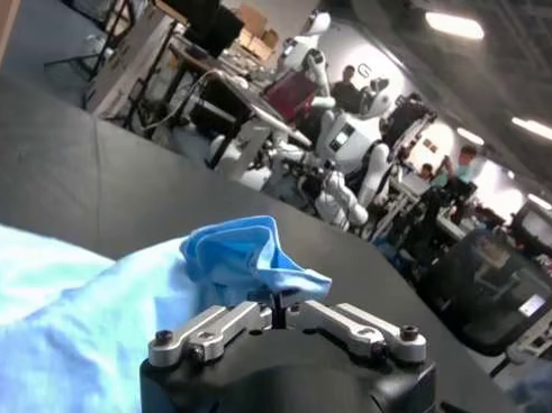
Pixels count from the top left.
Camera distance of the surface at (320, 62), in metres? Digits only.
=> 2.759
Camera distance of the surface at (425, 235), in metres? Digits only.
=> 3.242
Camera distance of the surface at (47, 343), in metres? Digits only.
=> 0.199
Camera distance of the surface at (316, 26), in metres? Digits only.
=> 2.848
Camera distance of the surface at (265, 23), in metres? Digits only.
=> 6.398
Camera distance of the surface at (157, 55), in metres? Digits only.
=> 2.047
